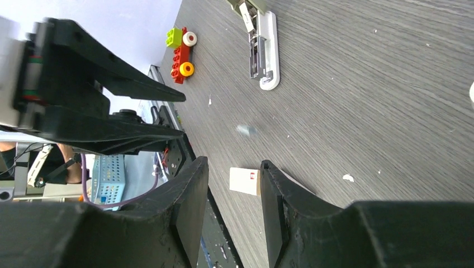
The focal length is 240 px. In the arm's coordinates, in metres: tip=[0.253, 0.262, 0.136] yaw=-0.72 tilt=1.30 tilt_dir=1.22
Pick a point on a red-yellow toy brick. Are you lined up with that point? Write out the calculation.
Red-yellow toy brick: pixel (181, 50)
Spot straight below the gripper: (340, 172)
Error right in the image ≈ -0.303 m
Error up in the image ≈ 0.265 m
Image right, in the arm's axes = (cos(yaw), sin(yaw)) = (cos(-0.72), sin(-0.72)) = (0.752, -0.659)
Image up, in the arm's axes = (-sin(yaw), cos(yaw)) = (0.659, 0.752)
Move = error right × image right + error up × image up = -0.303 × (0.752, -0.659) + 0.265 × (0.659, 0.752) = (-0.053, 0.399) m
New position = tip + move = (0.253, 0.262) + (-0.053, 0.399) = (0.200, 0.661) m
Length of the move = √((-0.053)² + 0.399²) = 0.403 m
Lined up (within 0.02 m)? 0.403 ≥ 0.02, so no
